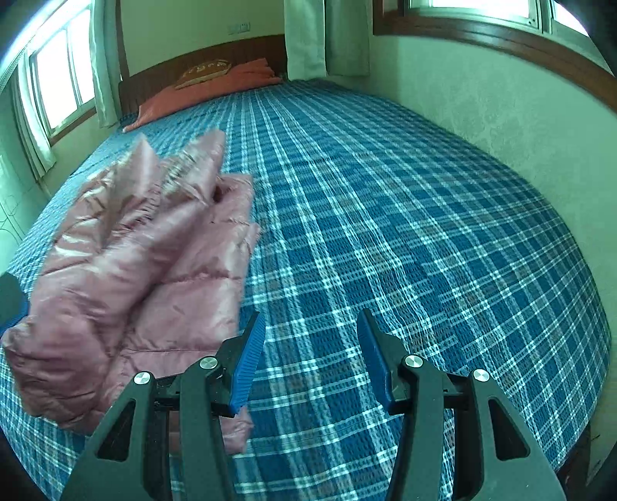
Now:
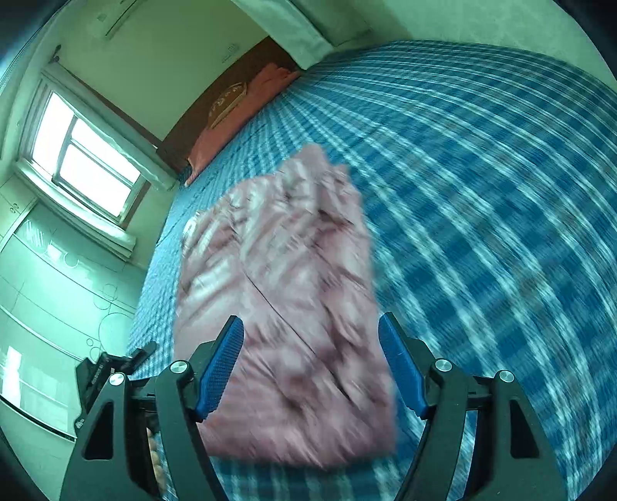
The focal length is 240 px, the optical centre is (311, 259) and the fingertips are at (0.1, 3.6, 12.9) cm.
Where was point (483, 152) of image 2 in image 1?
[413, 219]
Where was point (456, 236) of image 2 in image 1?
[362, 282]
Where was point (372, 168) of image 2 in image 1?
[303, 191]
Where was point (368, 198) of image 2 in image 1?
[288, 214]
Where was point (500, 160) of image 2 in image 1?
[425, 232]
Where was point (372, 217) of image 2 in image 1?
[285, 233]
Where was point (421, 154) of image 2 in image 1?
[355, 198]
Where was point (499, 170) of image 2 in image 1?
[422, 239]
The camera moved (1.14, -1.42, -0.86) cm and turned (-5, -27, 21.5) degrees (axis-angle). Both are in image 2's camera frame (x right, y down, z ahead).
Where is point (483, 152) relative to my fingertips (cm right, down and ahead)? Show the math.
In image 1: (413, 219)
Lens distortion: too large to triangulate
Depth ≈ 19.6 cm
Right of the camera ≈ 19.2 cm
Down from the camera ≈ -12.0 cm
From the fingertips = (right, down, depth) - fingertips = (19.2, -12.0, 19.6) - (0.1, 3.6, 12.9) = (19.1, -15.6, 6.7) cm
Between the fingers? no
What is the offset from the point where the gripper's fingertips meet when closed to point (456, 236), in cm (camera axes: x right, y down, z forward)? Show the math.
In image 1: (362, 282)
Lens distortion: too large to triangulate
Depth ≈ 18.0 cm
Right of the camera ≈ 12.6 cm
Down from the camera ≈ -1.9 cm
From the fingertips = (right, down, depth) - fingertips = (12.6, -1.9, 18.0) - (0.1, 3.6, 12.9) = (12.5, -5.5, 5.1) cm
Between the fingers? no
